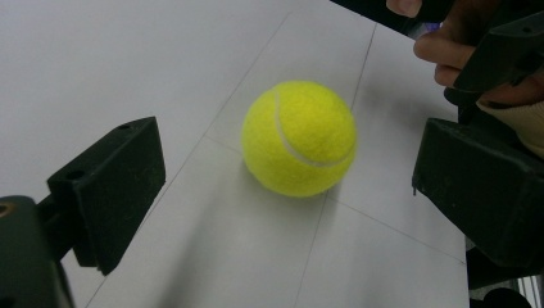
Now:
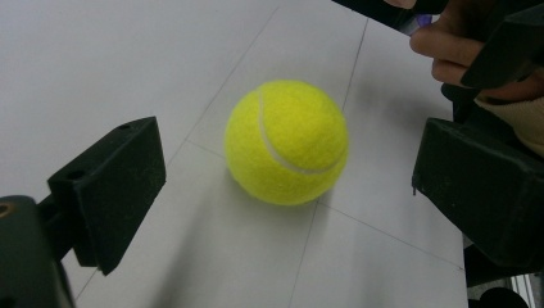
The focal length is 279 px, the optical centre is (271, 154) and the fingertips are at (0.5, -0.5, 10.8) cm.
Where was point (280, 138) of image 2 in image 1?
[295, 133]
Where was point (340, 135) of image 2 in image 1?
[349, 132]
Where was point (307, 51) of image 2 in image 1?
[317, 55]
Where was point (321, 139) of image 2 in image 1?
[332, 134]
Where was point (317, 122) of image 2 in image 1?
[328, 119]
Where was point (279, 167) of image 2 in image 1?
[292, 159]
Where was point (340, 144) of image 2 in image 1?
[349, 140]
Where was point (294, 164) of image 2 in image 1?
[307, 157]
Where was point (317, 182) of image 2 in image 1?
[327, 174]
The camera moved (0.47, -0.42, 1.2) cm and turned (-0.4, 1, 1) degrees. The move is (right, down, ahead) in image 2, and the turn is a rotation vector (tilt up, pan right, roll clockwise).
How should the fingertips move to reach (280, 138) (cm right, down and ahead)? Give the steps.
Same point in image 1: (295, 133)
Lens distortion: small, but the point shifts too little to triangulate reliably
Estimated depth ≈ 12.1 cm
Right of the camera = (x - centre x) * depth / focal length = (280 - 271) * 12.1 / 279 = 0.4 cm
Down from the camera = (y - centre y) * depth / focal length = (138 - 154) * 12.1 / 279 = -0.7 cm
Offset = (right, down, depth) - fingertips = (0.4, -0.7, 12.1) - (0.5, -0.5, 10.8) = (-0.1, -0.2, 1.3) cm
Between the fingers? maybe
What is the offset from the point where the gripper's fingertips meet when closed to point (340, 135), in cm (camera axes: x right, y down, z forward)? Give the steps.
Same point in image 1: (349, 132)
Lens distortion: small
Without the rotation = (349, 132) rotated by (0.4, -1, -1) degrees = (343, 129)
Shift in y = 129 - 135 = -6 px, too small to triangulate
Estimated depth ≈ 13.1 cm
Right of the camera = (x - centre x) * depth / focal length = (340 - 271) * 13.1 / 279 = 3.2 cm
Down from the camera = (y - centre y) * depth / focal length = (135 - 154) * 13.1 / 279 = -0.9 cm
Offset = (right, down, depth) - fingertips = (3.2, -0.9, 13.1) - (0.5, -0.5, 10.8) = (2.7, -0.4, 2.3) cm
Between the fingers? no
